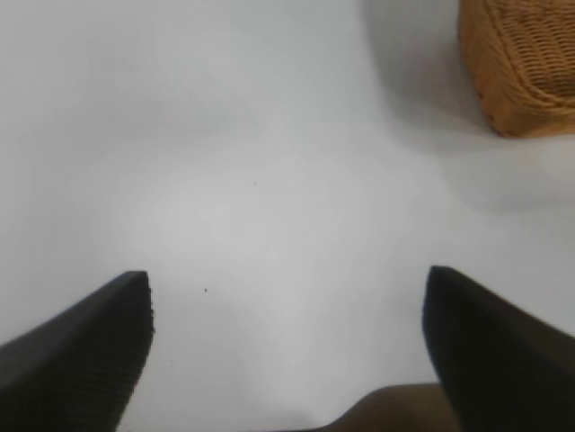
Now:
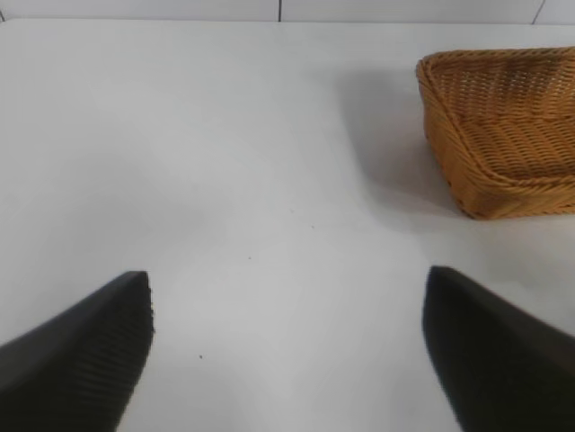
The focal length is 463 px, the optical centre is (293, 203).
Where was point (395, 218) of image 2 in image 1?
[416, 136]
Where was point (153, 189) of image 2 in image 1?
[145, 100]
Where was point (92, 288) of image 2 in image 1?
[85, 215]
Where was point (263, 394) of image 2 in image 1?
[270, 329]
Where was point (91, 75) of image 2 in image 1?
out of view
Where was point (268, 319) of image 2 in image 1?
[274, 250]
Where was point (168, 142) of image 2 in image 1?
[159, 43]
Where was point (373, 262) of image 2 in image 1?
[389, 187]
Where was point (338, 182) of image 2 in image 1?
[353, 92]
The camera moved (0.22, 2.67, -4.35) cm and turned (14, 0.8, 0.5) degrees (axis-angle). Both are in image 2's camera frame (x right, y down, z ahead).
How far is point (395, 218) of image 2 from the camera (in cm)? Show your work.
In image 1: (416, 136)
Lens distortion: small
Corrected for the turn = (416, 136) rotated by (-14, -0.8, -0.5) degrees = (408, 249)
Parallax in y = 249 - 218 = 31 px
Pixels from centre = 249 - 203 = 46 px
Depth = (focal length * move down - pixels from centre * move ahead) / parallax = (463 * 2.67 - 46 * (-4.35)) / 31 = (1236.21 - (-200.1)) / 31 = 1436.31 / 31 = 46.3 cm
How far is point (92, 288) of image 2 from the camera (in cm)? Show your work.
In image 1: (85, 215)
Lens distortion: small
Corrected for the turn = (85, 215) rotated by (-14, -0.8, -0.5) degrees = (70, 334)
Parallax in y = 334 - 288 = 46 px
Pixels from centre = 334 - 203 = 131 px
Depth = (focal length * move down - pixels from centre * move ahead) / parallax = (463 * 2.67 - 131 * (-4.35)) / 46 = (1236.21 - (-569.85)) / 46 = 1806.06 / 46 = 39.3 cm
